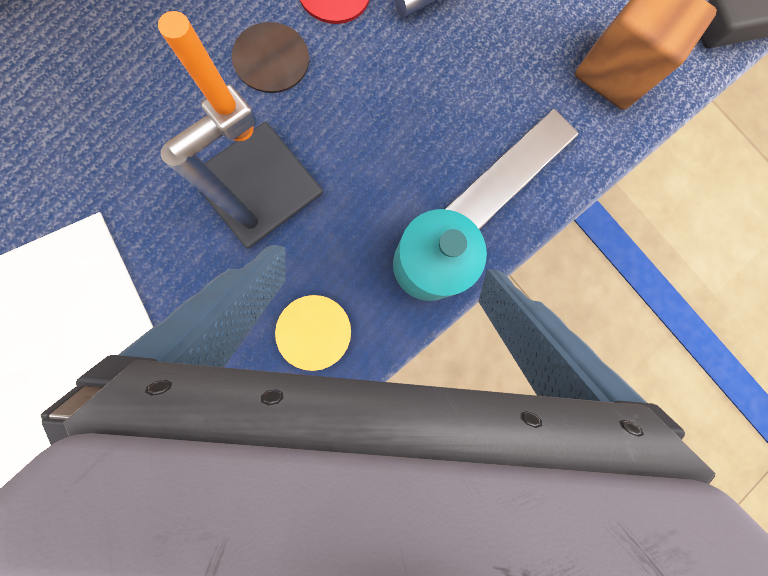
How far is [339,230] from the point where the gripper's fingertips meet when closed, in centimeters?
21.4

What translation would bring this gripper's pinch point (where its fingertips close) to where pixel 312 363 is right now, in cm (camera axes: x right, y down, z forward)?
(-8.6, 9.8, 17.1)

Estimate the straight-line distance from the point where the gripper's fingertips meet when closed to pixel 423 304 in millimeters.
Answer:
200

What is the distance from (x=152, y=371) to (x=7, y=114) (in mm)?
572

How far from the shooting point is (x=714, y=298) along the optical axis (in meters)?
1.265

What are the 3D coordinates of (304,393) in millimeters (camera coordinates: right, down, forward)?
(-18, 24, 72)

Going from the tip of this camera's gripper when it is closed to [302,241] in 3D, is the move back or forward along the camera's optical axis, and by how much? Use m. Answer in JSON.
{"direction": "forward", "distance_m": 0.191}

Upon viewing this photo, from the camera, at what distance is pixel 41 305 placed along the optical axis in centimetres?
36.9

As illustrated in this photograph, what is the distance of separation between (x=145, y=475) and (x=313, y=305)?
0.339 m

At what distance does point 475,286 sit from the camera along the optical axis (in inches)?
16.03

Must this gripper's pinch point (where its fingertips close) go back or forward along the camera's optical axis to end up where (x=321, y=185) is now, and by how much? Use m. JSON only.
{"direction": "forward", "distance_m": 0.201}

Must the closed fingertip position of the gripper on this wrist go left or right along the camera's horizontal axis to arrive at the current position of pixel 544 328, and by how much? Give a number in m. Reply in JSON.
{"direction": "right", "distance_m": 0.069}

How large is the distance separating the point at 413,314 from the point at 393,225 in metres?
0.117

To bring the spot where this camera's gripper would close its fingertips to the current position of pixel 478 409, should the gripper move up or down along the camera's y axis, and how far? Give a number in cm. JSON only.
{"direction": "down", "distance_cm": 3.7}

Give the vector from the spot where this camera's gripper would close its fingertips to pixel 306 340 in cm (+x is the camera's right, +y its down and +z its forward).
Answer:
(-9.4, 7.1, 17.3)

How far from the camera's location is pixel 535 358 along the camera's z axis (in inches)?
5.43

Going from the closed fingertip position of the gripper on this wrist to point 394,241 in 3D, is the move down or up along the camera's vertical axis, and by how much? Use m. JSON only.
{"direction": "up", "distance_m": 0.051}

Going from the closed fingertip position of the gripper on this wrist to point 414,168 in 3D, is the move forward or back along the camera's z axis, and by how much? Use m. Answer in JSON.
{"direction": "forward", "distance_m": 0.211}

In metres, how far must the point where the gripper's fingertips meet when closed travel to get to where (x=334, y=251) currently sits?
0.206

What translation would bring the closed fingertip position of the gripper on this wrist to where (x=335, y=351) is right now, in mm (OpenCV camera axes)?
(-59, 85, 174)
